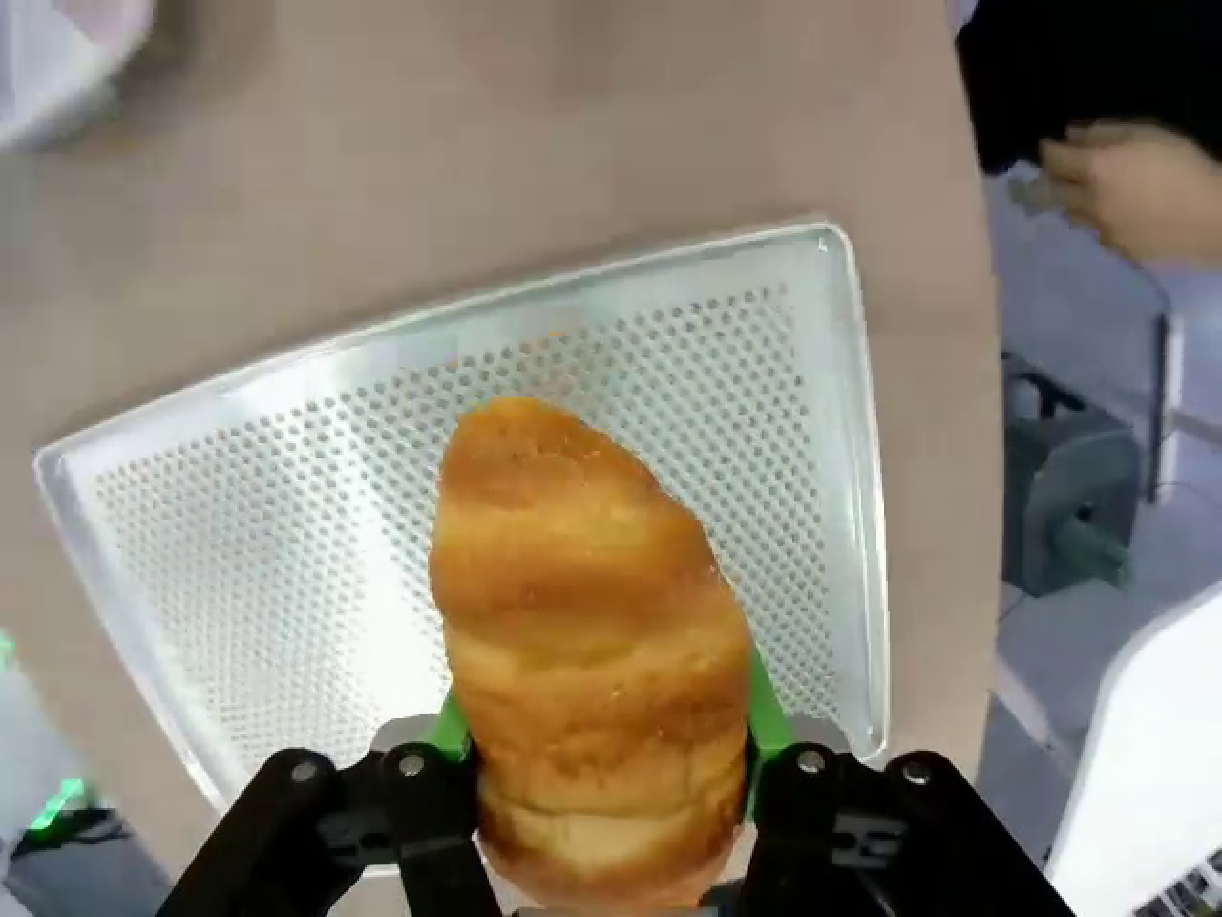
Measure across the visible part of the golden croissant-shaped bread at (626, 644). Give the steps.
Real size ≈ 4.7 cm
Endpoints: (455, 679), (746, 621)
Apparent size = √((746 - 455)² + (679 - 621)²) = 297 px
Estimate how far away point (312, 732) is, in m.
0.340
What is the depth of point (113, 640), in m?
0.307
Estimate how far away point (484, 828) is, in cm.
10.3
